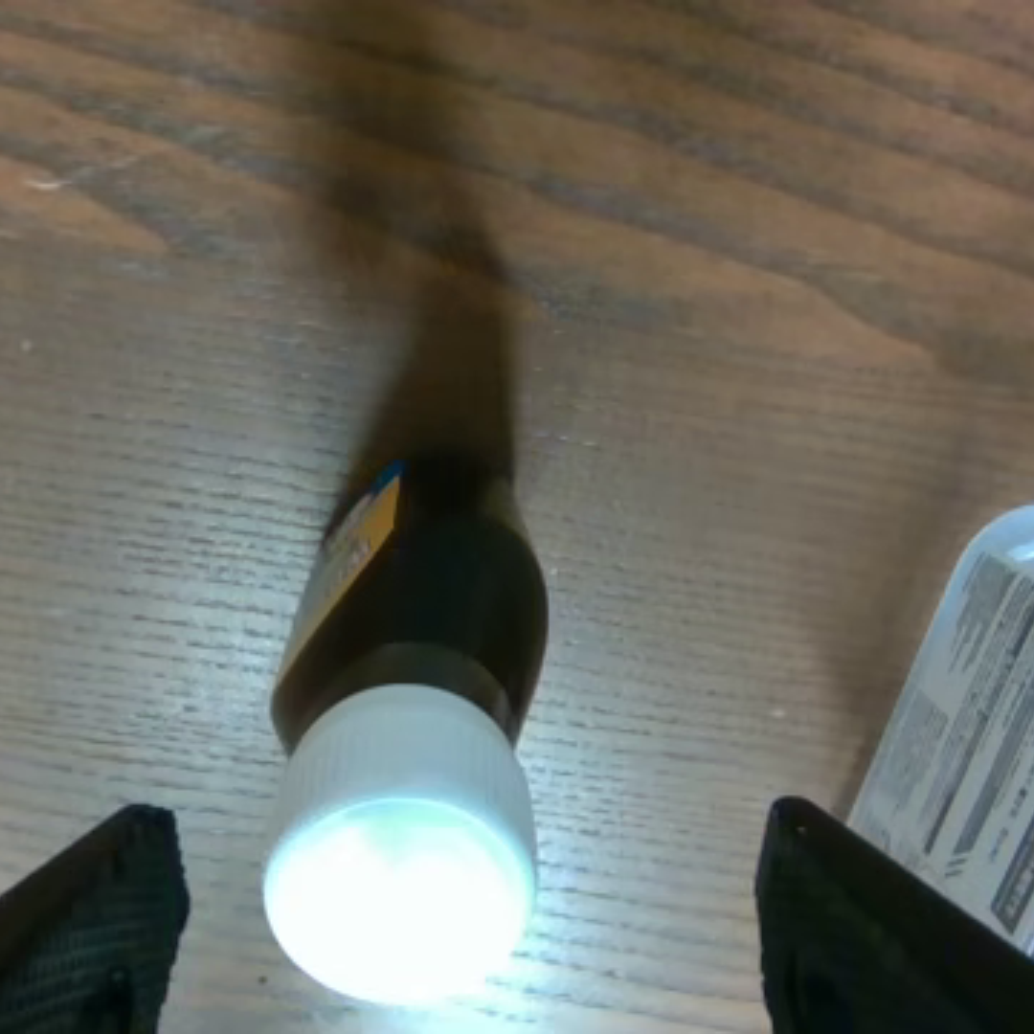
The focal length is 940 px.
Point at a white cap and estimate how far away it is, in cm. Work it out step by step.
Position in the image: (397, 894)
Endpoints: (281, 822), (532, 868)
Size in the image = √((532 - 281)² + (868 - 822)²) = 255 px
Physical size ≈ 2.6 cm
Depth = focal length × physical size / size in the image = 940 × 2.6 / 255 = 9.6 cm
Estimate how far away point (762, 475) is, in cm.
20.2
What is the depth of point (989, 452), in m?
0.201
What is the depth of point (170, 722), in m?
0.215
